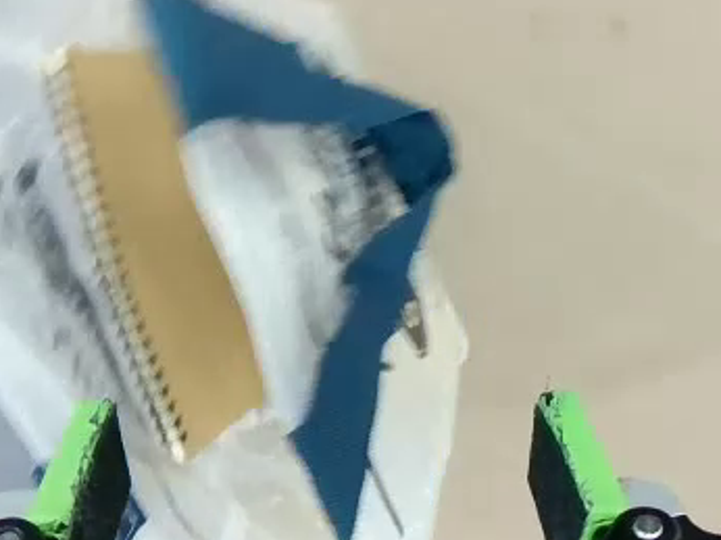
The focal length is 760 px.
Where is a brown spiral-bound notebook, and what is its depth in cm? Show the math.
Pixel: (165, 280)
Opposite edges: (98, 50), (212, 439)
Size in pixels = √((212 - 98)² + (439 - 50)²) = 405 px
Actual size ≈ 20.7 cm
Depth = focal length · actual size / size in pixels = 760 · 20.7 / 405 = 38.8 cm
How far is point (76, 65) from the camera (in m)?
0.355
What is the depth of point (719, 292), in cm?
46.4
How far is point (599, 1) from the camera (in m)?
0.459
